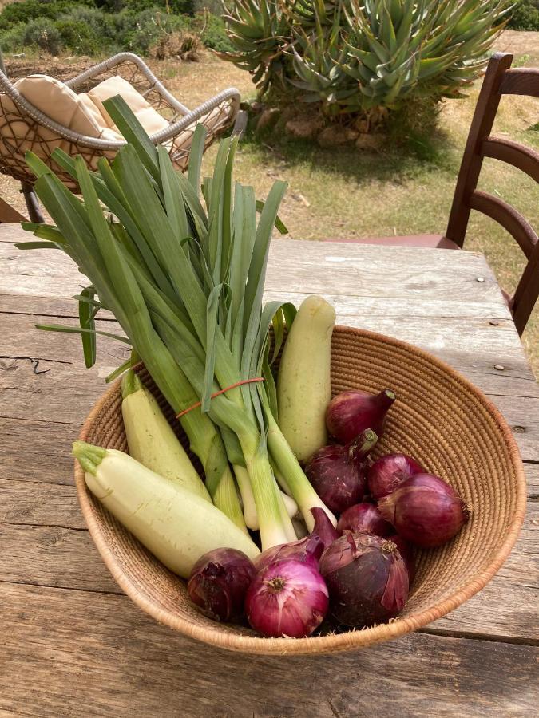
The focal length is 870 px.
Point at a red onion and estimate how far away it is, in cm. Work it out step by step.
Pixel: (364, 579)
Edge pixels: (349, 531), (378, 622)
Apparent size = sqrt((378 - 349)^2 + (622 - 531)^2) = 96 px
Physical size: about 8.0 cm
Depth = focal length * physical size / apparent size = 870 * 8.0 / 96 = 72.5 cm
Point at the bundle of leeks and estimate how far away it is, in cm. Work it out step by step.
Pixel: (185, 305)
Edge pixels: (105, 104), (294, 538)
Apparent size = sqrt((294 - 105)^2 + (538 - 104)^2) = 473 px
Physical size: about 48.9 cm
Depth = focal length * physical size / apparent size = 870 * 48.9 / 473 = 89.9 cm
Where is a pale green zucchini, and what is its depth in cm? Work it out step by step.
Pixel: (159, 510)
Edge pixels: (73, 452), (253, 558)
Apparent size = sqrt((253 - 73)^2 + (558 - 452)^2) = 209 px
Physical size: about 18.8 cm
Depth = focal length * physical size / apparent size = 870 * 18.8 / 209 = 78.3 cm
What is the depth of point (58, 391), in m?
1.059
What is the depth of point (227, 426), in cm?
88.8
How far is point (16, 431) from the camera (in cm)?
99.7
